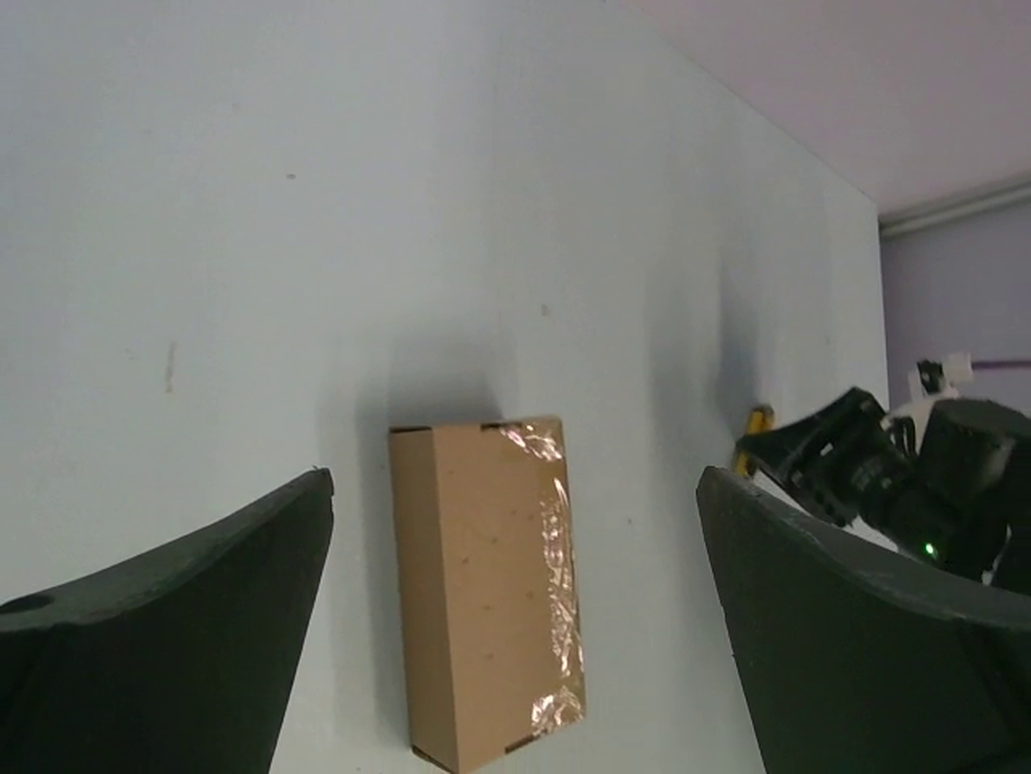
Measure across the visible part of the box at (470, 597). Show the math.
True span ≈ 10.4 cm
Edges: (401, 603), (575, 590)
Apparent span = sqrt((575 - 401)^2 + (603 - 590)^2) = 174 px
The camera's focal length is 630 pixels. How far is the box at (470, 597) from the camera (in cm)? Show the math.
Distance = focal length * true span / apparent span = 630 * 10.4 / 174 = 37.7 cm
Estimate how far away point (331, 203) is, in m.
0.36
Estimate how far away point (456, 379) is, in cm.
40.7
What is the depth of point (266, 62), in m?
0.35
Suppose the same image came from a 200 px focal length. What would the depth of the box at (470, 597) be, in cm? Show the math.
Distance = focal length * true span / apparent span = 200 * 10.4 / 174 = 12.0 cm
